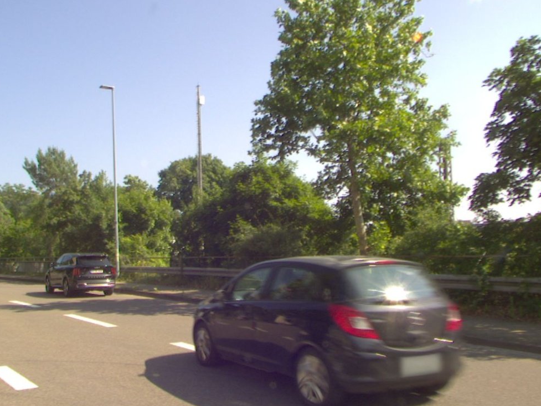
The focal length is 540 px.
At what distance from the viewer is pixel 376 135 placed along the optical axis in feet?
46.6

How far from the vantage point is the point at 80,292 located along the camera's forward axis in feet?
73.1

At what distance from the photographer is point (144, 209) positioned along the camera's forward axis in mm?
33000

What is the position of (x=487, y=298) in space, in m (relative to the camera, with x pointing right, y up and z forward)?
(4.62, -2.01, 12.29)

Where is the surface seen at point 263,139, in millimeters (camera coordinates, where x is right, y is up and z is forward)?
(-284, 1984, 18218)

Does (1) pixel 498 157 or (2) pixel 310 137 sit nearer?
(1) pixel 498 157

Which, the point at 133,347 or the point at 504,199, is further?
the point at 504,199

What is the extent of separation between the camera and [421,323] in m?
4.87

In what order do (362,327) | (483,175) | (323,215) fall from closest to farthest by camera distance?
1. (362,327)
2. (483,175)
3. (323,215)

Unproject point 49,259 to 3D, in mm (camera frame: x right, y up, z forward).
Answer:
(-18151, -4378, 42641)

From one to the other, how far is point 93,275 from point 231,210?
19.6 ft

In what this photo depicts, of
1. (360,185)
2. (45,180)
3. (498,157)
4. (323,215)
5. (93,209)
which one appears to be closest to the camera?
(498,157)

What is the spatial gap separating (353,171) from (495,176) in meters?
5.06

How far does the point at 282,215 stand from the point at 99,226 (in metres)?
14.5

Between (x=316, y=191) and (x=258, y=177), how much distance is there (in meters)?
2.57

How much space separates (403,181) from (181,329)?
12.1m

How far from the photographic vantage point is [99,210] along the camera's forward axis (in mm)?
32036

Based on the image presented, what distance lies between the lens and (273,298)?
6576 millimetres

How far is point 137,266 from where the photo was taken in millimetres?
29083

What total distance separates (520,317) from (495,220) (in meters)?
2.47

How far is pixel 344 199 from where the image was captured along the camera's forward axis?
20.7 metres

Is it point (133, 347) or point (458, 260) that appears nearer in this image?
point (133, 347)

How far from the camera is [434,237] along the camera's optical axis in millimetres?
14039
